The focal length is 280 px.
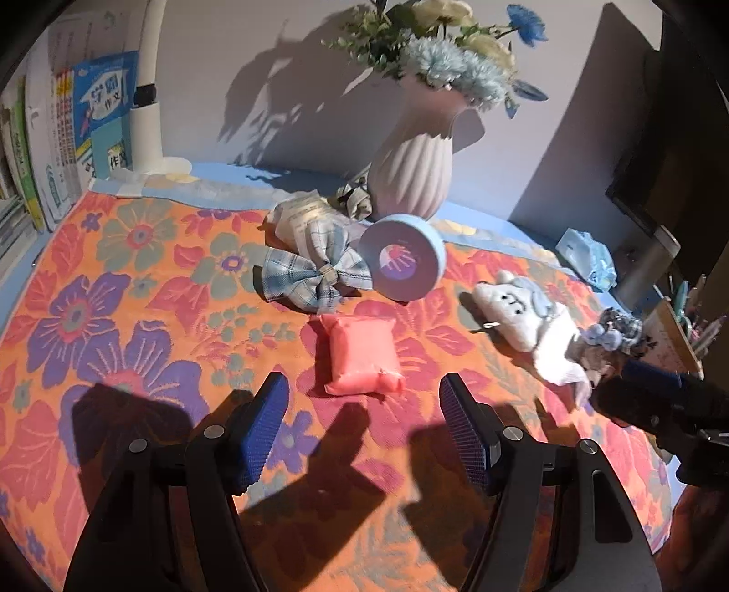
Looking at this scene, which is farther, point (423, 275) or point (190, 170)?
point (190, 170)

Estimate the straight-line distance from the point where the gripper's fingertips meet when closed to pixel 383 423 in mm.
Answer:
46

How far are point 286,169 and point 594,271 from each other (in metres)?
0.533

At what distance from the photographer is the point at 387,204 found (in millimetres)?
282

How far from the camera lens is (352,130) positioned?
1.128 feet

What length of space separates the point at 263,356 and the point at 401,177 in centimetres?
21.0

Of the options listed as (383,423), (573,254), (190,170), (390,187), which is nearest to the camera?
(383,423)

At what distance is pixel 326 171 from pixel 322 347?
1.028 feet

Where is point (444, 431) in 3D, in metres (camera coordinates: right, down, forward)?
(0.052, 0.081, 0.160)

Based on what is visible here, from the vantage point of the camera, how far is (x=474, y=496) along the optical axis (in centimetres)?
13.2

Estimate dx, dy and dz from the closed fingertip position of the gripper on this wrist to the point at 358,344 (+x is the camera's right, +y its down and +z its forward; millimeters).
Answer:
(-1, -11, 32)

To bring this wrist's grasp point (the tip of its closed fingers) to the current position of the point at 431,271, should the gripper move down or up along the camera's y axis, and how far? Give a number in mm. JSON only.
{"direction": "up", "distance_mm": 59}

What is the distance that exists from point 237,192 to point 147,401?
0.830ft

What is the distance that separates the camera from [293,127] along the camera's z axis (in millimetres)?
334

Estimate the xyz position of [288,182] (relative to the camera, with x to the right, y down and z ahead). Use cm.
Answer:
(-10.0, -16.7, 34.5)

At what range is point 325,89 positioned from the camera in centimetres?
29.4

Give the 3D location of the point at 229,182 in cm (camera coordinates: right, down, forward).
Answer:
(-17.5, -16.3, 31.6)

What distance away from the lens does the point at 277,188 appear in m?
0.319

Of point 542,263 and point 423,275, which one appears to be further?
point 542,263

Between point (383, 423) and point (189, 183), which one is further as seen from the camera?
point (189, 183)

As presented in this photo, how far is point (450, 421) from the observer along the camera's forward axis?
0.334 feet

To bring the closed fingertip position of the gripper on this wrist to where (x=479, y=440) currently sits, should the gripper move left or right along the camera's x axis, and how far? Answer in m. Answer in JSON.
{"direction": "right", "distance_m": 0.036}

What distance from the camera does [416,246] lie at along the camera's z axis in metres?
0.192

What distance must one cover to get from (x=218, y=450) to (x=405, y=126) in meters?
0.295

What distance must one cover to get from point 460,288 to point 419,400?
0.434ft

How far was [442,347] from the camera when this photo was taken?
0.207m

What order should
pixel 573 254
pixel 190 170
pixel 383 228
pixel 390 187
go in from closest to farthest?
pixel 383 228
pixel 390 187
pixel 190 170
pixel 573 254
